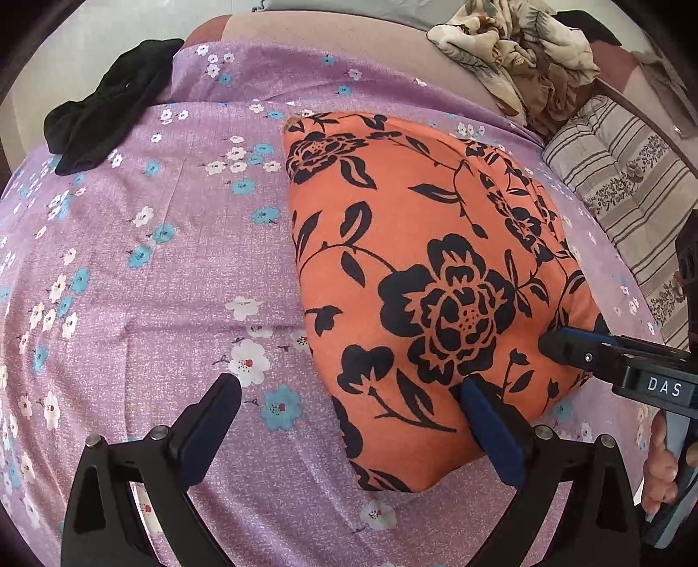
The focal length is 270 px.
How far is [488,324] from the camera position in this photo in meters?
0.119

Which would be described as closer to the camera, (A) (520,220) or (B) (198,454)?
(B) (198,454)

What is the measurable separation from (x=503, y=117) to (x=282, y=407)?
67.0cm

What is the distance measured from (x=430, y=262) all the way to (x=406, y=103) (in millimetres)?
426

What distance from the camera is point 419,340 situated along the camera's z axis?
0.106m

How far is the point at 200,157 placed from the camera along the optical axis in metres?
0.231

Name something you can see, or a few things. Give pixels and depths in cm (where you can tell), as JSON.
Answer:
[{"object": "purple flowered sheet", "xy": [153, 284], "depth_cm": 14.7}, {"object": "striped cushion", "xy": [623, 183]}, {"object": "black garment", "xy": [105, 105]}]

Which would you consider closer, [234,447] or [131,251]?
[234,447]

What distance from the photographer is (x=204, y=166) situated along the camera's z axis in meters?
0.223

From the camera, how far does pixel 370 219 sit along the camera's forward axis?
0.129 m

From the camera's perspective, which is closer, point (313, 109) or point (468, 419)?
point (468, 419)

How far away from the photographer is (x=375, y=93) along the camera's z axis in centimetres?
36.4

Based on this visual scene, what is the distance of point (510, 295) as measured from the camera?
12.8 centimetres

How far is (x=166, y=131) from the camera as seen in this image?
25.4 cm

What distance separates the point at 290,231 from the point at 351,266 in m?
0.093

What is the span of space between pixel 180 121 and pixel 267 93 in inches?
6.18

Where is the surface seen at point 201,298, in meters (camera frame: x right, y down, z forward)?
(-0.092, -0.001, 0.150)

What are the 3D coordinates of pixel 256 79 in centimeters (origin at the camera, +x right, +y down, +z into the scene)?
(-15.3, -36.8, 31.3)
